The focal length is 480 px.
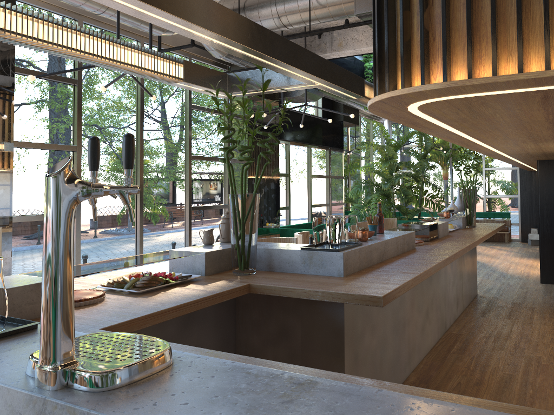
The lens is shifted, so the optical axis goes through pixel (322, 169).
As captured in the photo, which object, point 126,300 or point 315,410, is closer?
point 315,410

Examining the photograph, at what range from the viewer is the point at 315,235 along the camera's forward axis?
3.13 m

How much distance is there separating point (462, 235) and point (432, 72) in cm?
355

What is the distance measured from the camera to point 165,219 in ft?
23.5

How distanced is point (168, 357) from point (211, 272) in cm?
207

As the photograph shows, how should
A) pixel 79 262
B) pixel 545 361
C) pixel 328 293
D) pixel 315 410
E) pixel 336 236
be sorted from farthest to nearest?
pixel 79 262 → pixel 545 361 → pixel 336 236 → pixel 328 293 → pixel 315 410

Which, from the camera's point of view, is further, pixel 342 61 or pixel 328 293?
pixel 342 61

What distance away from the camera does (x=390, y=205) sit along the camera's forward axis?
11.4 meters

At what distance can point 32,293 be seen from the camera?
2074 millimetres

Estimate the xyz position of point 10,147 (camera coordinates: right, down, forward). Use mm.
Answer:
(-3110, -218, 4775)

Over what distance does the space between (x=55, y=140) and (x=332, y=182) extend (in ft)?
23.7

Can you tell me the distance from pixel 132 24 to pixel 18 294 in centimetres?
421

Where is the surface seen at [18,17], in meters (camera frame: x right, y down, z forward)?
(-1.42, -0.71, 2.23)

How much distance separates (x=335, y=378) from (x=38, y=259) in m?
5.22

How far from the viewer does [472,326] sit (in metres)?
5.51

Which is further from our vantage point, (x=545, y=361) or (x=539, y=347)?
(x=539, y=347)

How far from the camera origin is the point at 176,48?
20.1 ft

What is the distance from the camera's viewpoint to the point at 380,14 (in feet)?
8.08

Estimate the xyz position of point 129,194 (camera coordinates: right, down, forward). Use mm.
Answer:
(-440, 57, 1091)

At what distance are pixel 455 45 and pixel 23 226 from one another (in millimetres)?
5154

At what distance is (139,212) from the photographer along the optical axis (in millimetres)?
6672

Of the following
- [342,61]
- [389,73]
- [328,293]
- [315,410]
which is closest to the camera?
[315,410]

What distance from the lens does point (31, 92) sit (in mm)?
5427
